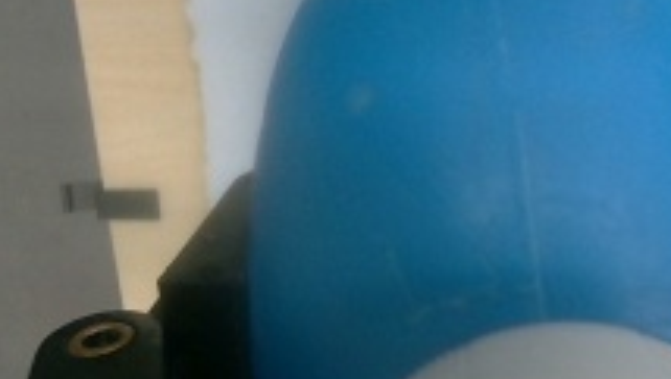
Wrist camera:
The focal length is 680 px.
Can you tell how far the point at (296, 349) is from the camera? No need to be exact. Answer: around 3 inches
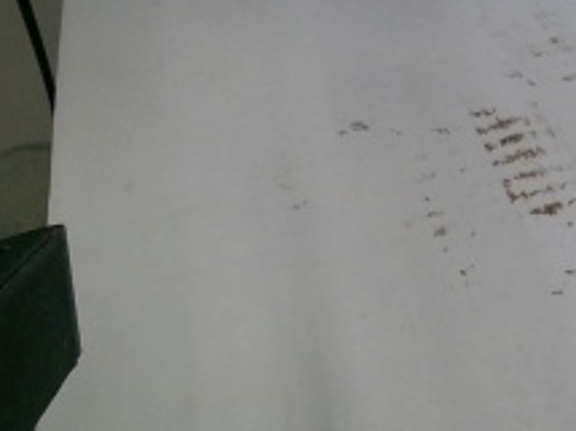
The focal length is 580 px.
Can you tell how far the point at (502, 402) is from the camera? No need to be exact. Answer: around 9 inches
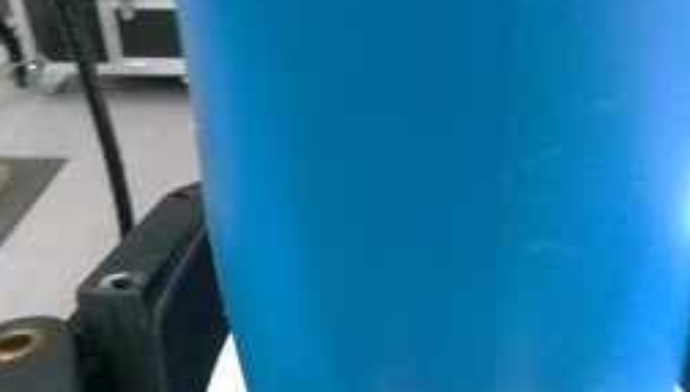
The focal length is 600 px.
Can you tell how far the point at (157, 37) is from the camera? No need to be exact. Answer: around 74 inches
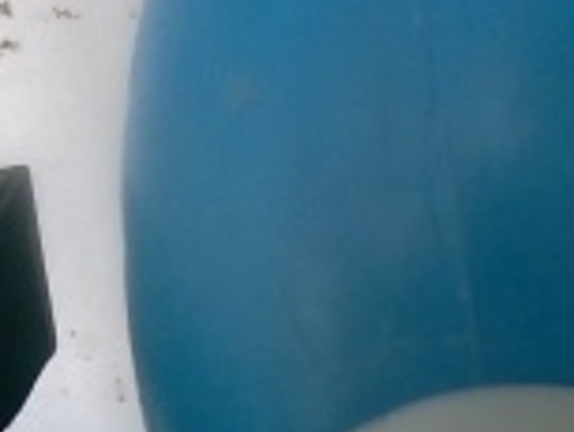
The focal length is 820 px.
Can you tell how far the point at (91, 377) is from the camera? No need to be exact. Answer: around 13 inches
